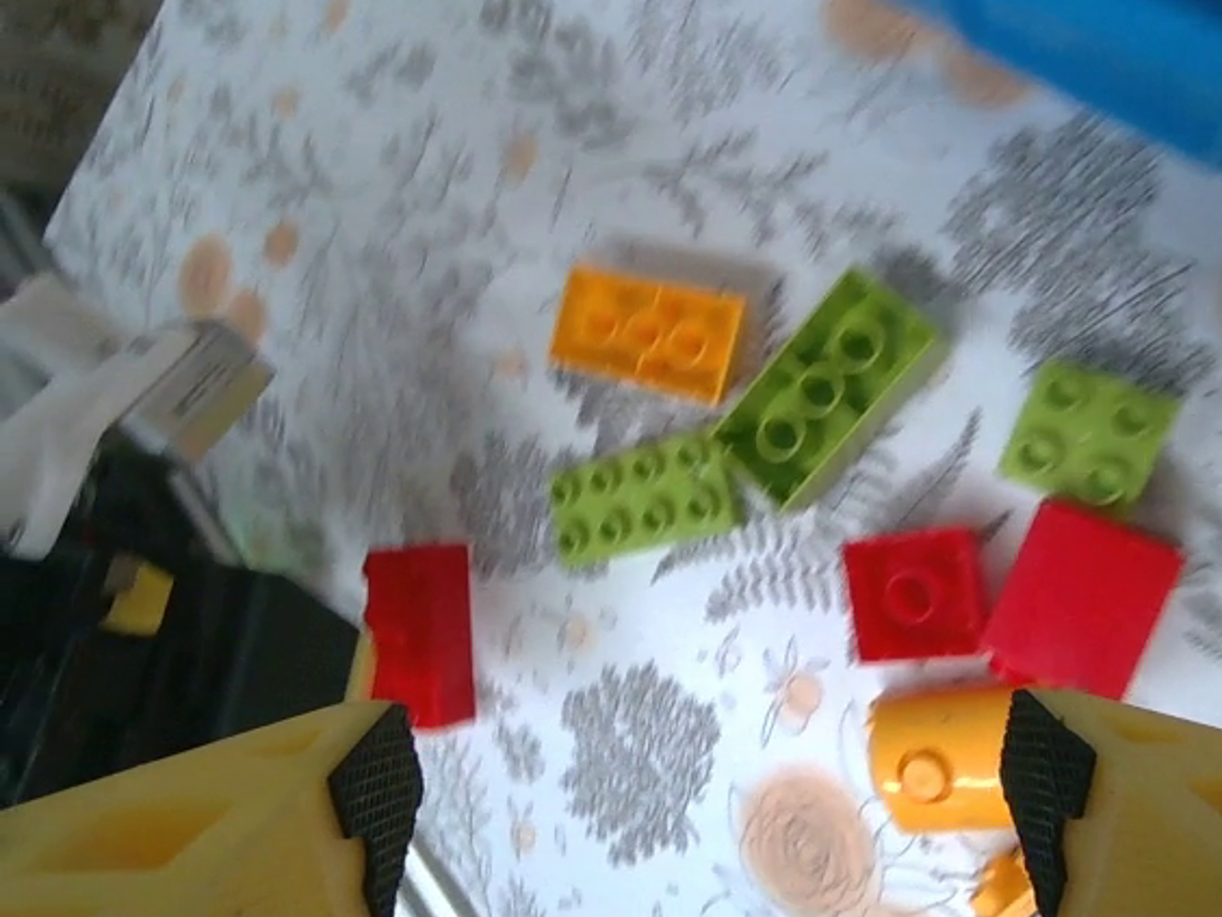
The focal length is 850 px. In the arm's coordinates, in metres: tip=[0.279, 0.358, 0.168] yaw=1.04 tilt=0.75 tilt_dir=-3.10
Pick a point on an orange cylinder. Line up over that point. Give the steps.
Orange cylinder: pixel (941, 757)
Going straight down, the gripper lands at: (944, 633)
Error right in the image ~ -0.001 m
Error up in the image ~ -0.027 m
Image right, in the arm's axes = (cos(yaw), sin(yaw)) = (cos(1.04), sin(1.04)) = (0.506, 0.862)
Image up, in the arm's axes = (-sin(yaw), cos(yaw)) = (-0.862, 0.506)
Move = error right * image right + error up * image up = -0.001 * (0.506, 0.862) + (-0.027) * (-0.862, 0.506) = (0.023, -0.015) m
Goal = tip + move = (0.279, 0.358) + (0.023, -0.015) = (0.302, 0.343) m
Distance to move = sqrt(0.023**2 + (-0.015)**2) = 0.027 m
Lined up already (within 0.02 m)? 0.027 >= 0.02, so no
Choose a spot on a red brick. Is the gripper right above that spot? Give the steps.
Red brick: pixel (915, 592)
Going straight down, the gripper lands at: (944, 633)
Error right in the image ~ -0.007 m
Error up in the image ~ 0.010 m
Image right, in the arm's axes = (cos(yaw), sin(yaw)) = (cos(1.04), sin(1.04)) = (0.506, 0.862)
Image up, in the arm's axes = (-sin(yaw), cos(yaw)) = (-0.862, 0.506)
Move = error right * image right + error up * image up = -0.007 * (0.506, 0.862) + 0.010 * (-0.862, 0.506) = (-0.012, -0.001) m
Goal = tip + move = (0.279, 0.358) + (-0.012, -0.001) = (0.267, 0.357) m
Distance to move = sqrt((-0.012)**2 + (-0.001)**2) = 0.012 m
Lined up (within 0.02 m)? 0.012 < 0.02, so yes
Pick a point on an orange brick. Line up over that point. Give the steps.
Orange brick: pixel (651, 328)
Going straight down, the gripper lands at: (944, 633)
Error right in the image ~ -0.082 m
Error up in the image ~ 0.089 m
Image right, in the arm's axes = (cos(yaw), sin(yaw)) = (cos(1.04), sin(1.04)) = (0.506, 0.862)
Image up, in the arm's axes = (-sin(yaw), cos(yaw)) = (-0.862, 0.506)
Move = error right * image right + error up * image up = -0.082 * (0.506, 0.862) + 0.089 * (-0.862, 0.506) = (-0.118, -0.026) m
Goal = tip + move = (0.279, 0.358) + (-0.118, -0.026) = (0.161, 0.332) m
Distance to move = sqrt((-0.118)**2 + (-0.026)**2) = 0.121 m
Lined up already (within 0.02 m)? 0.121 >= 0.02, so no
